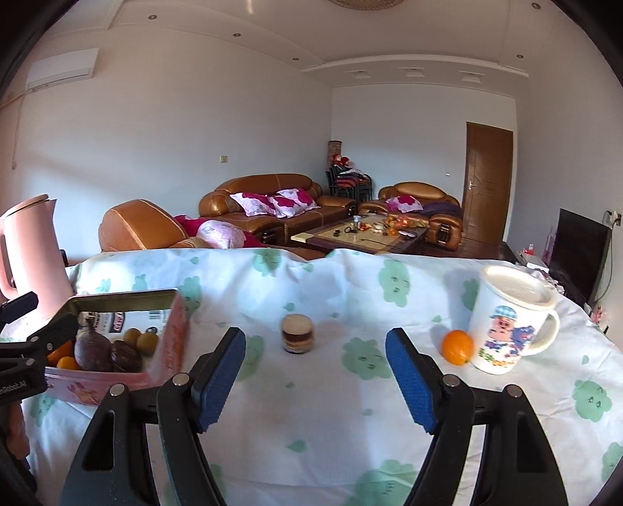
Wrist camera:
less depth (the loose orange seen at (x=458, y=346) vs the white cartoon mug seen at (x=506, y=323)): The white cartoon mug
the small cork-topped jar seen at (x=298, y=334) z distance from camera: 22.9 centimetres
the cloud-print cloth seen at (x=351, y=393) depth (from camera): 19.0 centimetres
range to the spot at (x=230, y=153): 263.3 centimetres
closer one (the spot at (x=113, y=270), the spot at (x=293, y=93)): The spot at (x=113, y=270)
